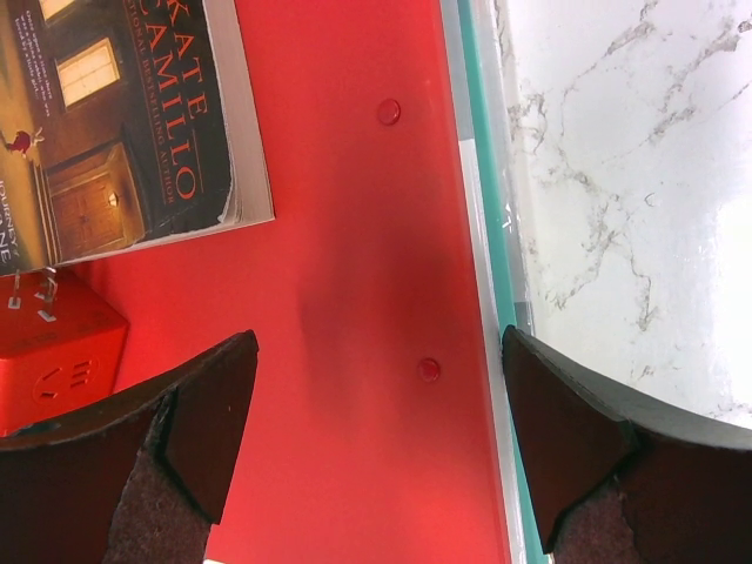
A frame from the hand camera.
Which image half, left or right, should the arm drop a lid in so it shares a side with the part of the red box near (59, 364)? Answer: left
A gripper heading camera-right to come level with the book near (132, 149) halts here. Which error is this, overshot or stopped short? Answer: overshot
